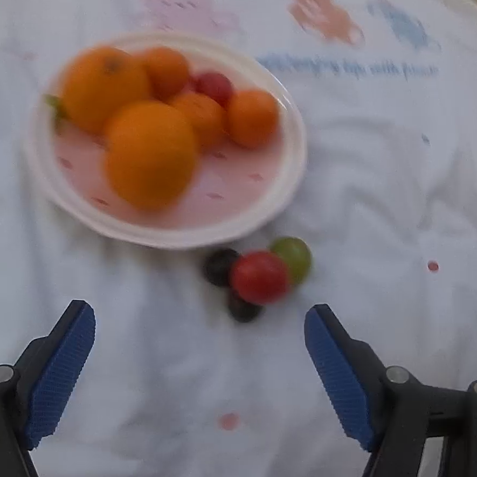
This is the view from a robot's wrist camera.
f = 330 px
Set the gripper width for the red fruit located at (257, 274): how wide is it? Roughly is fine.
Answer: I'd say 3 centimetres.
